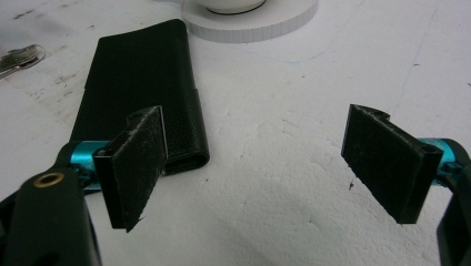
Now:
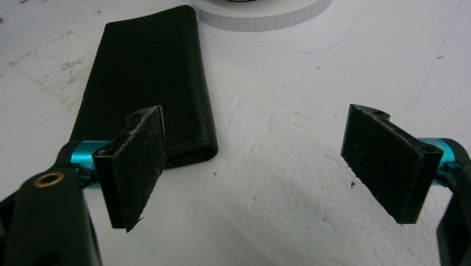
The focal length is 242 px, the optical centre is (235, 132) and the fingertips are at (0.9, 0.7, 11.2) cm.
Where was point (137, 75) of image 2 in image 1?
[130, 88]
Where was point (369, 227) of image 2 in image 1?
[352, 227]
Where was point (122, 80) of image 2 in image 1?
[116, 92]
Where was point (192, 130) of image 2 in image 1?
[184, 139]
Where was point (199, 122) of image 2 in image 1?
[191, 131]
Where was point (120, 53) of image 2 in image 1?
[113, 67]
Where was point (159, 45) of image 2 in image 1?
[151, 59]
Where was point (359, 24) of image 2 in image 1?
[341, 35]
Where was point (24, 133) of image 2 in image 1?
[21, 145]
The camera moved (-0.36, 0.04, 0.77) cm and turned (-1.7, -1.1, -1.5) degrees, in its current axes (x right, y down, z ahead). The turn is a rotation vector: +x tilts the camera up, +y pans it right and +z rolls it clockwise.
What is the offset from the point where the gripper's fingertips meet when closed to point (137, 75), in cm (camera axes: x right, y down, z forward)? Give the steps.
Same point in image 1: (130, 88)
Lens distortion: small
Without the rotation = (130, 88) rotated by (1.7, 1.1, 1.5) degrees = (136, 78)
Shift in y = 78 − 75 = 3 px, too small to triangulate
Depth ≈ 18.6 cm
Right of the camera = (x − centre x) × depth / focal length = (137 − 235) × 18.6 / 242 = -7.5 cm
Down from the camera = (y − centre y) × depth / focal length = (75 − 132) × 18.6 / 242 = -4.4 cm
From the fingertips = (right, down, depth) − fingertips = (-7.5, -4.4, 18.6) − (0.9, 0.7, 11.2) = (-8.4, -5.1, 7.4) cm
If I closed now, would that point be between the fingertips? no
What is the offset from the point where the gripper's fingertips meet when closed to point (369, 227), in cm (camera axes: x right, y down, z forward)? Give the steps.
Same point in image 1: (352, 227)
Lens distortion: small
Without the rotation = (352, 227) rotated by (1.7, 1.1, 1.5) degrees = (354, 223)
Shift in x = 354 − 369 = -15 px
Pixels from centre = 354 − 235 = 119 px
Depth = (focal length × move right − pixels from centre × move ahead) / shift = (242 × (-0.36) − 119 × 0.77) / (-15) = (-87.12 − 91.63) / (-15) = -178.75 / (-15) = 11.9 cm
Right of the camera = (x − centre x) × depth / focal length = (369 − 235) × 11.9 / 242 = 6.6 cm
Down from the camera = (y − centre y) × depth / focal length = (227 − 132) × 11.9 / 242 = 4.7 cm
From the fingertips = (right, down, depth) − fingertips = (6.6, 4.7, 11.9) − (0.9, 0.7, 11.2) = (5.7, 4.0, 0.7) cm
If I closed now, would that point be between the fingertips? no
